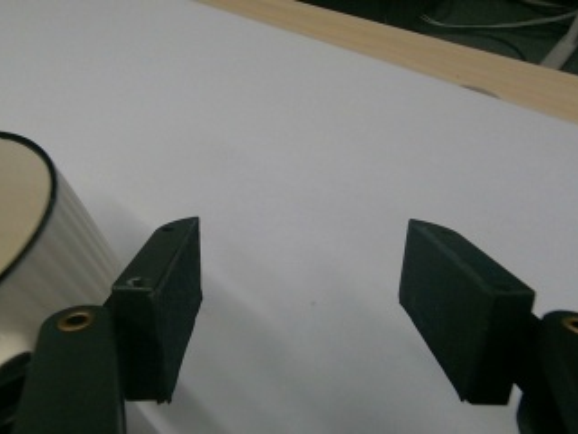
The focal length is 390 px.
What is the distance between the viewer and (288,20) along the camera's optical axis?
0.438 metres

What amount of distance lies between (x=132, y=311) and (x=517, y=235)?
208 mm

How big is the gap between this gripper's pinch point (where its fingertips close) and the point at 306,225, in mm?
112

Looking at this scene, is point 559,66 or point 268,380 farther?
point 559,66

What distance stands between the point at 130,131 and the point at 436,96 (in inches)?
8.96

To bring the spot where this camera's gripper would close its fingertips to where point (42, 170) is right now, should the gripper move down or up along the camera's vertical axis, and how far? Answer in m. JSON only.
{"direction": "up", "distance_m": 0.022}

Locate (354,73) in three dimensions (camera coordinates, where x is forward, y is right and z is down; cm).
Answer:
(32.2, 5.3, -11.6)

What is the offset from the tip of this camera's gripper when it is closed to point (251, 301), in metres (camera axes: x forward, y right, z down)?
(0.081, -0.020, 0.035)

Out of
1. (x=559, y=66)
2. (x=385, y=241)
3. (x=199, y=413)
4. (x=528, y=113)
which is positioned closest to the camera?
(x=199, y=413)

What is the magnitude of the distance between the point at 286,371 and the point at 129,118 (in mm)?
224

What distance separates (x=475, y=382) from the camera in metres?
0.077

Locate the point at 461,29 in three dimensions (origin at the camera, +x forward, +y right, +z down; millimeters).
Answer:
(1822, 778, -847)

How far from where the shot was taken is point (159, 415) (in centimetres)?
16.1

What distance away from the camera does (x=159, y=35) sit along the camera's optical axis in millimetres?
380

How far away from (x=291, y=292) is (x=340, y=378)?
0.154 ft

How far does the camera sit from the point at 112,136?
280mm

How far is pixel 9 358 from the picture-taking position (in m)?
0.095

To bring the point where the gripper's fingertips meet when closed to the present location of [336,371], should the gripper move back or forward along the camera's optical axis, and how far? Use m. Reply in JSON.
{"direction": "forward", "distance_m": 0.059}

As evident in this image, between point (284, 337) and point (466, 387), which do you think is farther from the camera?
point (284, 337)

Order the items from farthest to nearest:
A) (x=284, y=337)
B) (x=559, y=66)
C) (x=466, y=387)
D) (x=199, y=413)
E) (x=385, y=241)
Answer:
(x=559, y=66) > (x=385, y=241) > (x=284, y=337) > (x=199, y=413) > (x=466, y=387)

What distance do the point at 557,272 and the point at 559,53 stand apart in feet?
5.811

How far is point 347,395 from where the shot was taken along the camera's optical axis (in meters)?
0.165

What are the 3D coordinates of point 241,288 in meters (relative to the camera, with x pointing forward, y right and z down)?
(0.199, -0.025, 0.036)

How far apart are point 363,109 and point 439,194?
0.302 ft

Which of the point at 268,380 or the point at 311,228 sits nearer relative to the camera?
the point at 268,380

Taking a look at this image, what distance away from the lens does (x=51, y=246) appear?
4.19 inches

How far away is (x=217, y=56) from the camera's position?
0.348 m
